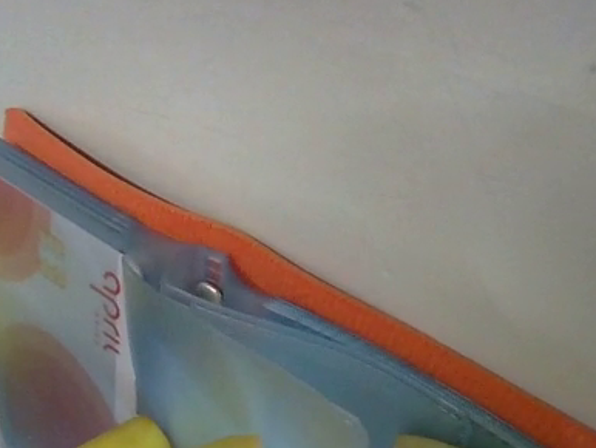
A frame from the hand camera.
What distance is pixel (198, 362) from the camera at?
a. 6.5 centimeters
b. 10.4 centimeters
b
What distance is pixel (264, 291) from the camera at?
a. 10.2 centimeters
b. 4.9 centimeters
a
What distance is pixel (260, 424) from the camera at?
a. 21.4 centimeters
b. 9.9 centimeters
b
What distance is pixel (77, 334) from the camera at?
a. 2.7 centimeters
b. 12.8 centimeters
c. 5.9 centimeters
b
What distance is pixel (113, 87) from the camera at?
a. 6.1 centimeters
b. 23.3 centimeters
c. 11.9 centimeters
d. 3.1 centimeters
c
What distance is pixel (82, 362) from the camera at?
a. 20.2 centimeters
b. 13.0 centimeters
b
